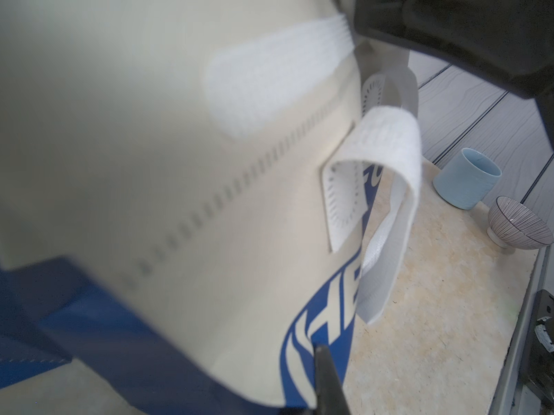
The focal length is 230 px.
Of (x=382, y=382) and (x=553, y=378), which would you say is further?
(x=553, y=378)

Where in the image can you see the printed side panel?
(181,180)

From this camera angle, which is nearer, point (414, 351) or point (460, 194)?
point (414, 351)

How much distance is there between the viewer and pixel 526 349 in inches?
10.48

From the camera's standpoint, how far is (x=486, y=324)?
28.6cm

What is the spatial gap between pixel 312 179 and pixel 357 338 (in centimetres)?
24.6

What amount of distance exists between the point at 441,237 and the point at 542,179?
0.314 m

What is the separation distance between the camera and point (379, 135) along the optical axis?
5.5 centimetres

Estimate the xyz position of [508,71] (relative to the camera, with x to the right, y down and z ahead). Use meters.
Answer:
(0.075, -0.042, 0.068)

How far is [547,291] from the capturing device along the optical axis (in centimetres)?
34.8

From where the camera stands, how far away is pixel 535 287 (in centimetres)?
34.9

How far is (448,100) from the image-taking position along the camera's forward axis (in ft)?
1.776

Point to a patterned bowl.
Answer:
(520, 226)

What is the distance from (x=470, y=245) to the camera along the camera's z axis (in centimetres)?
38.8

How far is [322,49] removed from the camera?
0.179 ft

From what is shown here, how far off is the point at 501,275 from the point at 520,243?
69 millimetres

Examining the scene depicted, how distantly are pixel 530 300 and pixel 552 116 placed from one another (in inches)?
17.46

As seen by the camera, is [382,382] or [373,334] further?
[373,334]

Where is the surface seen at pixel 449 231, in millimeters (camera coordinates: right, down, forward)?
(327, 43, 400)
